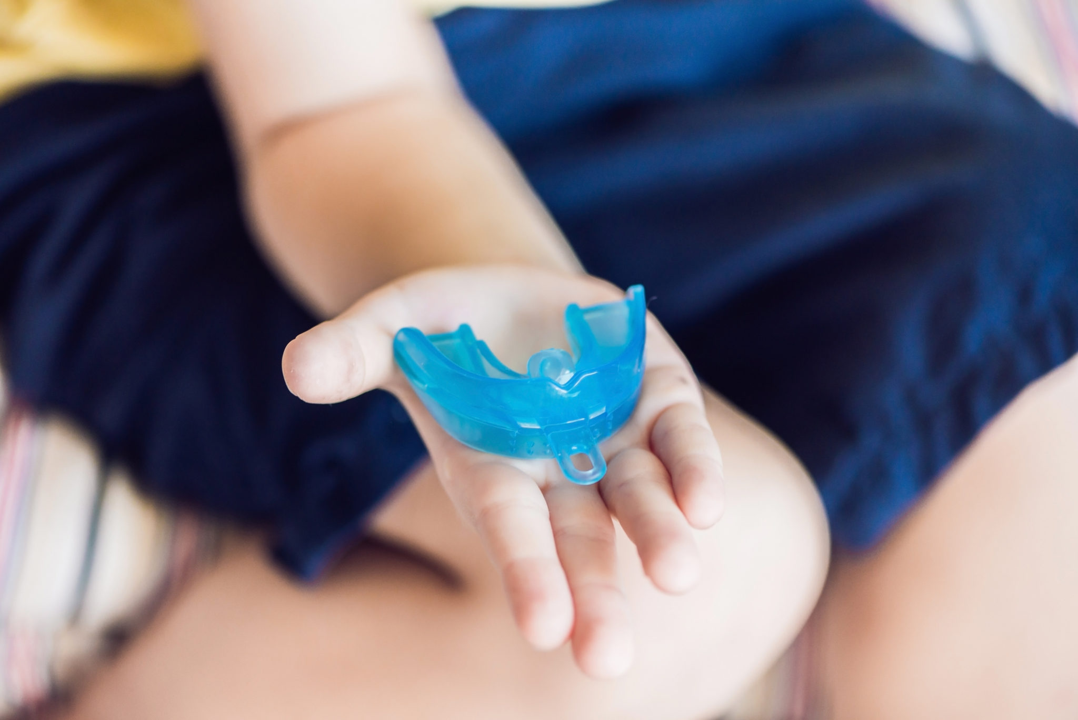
Q: how far away is the transparent blue plastic at (538, 395) from the camera in this shot
(a) 18.6 centimetres
(b) 27.8 centimetres
A: b
